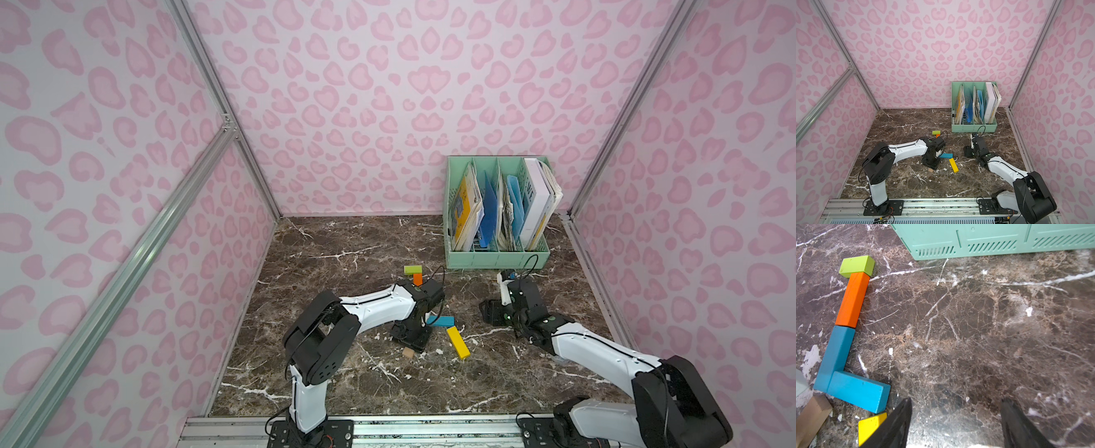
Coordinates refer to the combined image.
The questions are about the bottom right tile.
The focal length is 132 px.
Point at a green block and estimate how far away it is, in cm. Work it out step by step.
Position in the image: (857, 266)
Edges: (840, 267), (874, 265)
Span in pixels = sqrt((874 - 840)^2 + (267 - 265)^2) = 34 px
Actual span: about 6.4 cm
Depth = focal length * actual span / span in pixels = 132 * 6.4 / 34 = 24.8 cm
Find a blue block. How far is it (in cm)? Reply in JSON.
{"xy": [837, 351], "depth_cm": 19.5}
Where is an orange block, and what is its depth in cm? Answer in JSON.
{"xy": [852, 299], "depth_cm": 21.3}
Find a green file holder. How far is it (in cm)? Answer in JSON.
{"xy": [1012, 233], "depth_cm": 15.1}
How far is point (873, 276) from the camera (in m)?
0.23
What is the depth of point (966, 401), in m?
0.15
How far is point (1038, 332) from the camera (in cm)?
14.8
